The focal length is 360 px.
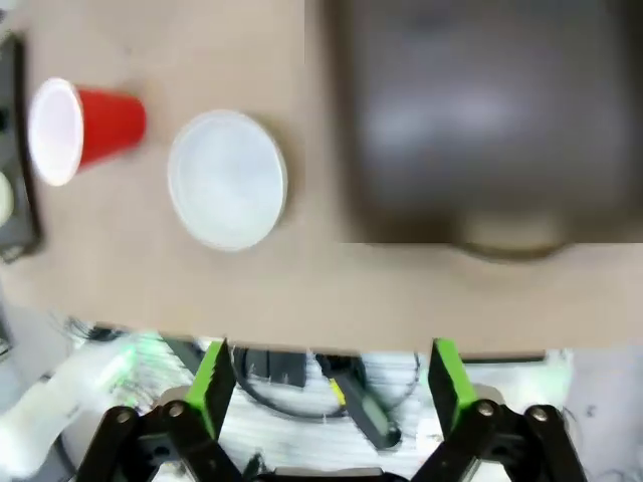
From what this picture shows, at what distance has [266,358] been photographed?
1.869 ft

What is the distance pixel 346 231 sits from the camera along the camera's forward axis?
1.080ft

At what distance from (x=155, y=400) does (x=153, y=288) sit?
17.40 inches

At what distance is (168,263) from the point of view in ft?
1.317

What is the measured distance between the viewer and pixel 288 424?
2.093 ft

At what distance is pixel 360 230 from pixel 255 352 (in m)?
0.362

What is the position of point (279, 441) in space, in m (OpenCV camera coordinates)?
(-0.094, 0.389, 0.663)

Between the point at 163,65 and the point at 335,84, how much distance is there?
0.653 ft

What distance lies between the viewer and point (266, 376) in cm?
58.4

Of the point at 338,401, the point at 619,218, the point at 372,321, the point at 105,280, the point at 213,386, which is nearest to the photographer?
the point at 213,386

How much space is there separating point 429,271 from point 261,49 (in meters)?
0.254

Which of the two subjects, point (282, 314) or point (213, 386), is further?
point (282, 314)

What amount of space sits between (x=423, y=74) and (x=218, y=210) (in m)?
0.227

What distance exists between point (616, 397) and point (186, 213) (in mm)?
1705

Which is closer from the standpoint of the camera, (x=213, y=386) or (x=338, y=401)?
(x=213, y=386)

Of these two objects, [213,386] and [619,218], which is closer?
[213,386]

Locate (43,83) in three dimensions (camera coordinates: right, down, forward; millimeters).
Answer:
(-415, -243, 380)

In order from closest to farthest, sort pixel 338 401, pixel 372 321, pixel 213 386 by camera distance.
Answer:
pixel 213 386 → pixel 372 321 → pixel 338 401

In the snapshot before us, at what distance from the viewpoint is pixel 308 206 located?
33.1 cm

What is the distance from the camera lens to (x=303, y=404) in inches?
23.86

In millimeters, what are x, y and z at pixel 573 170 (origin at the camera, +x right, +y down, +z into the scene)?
(205, -65, 250)

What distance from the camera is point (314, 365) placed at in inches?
22.11

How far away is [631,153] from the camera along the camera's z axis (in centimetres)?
22.7
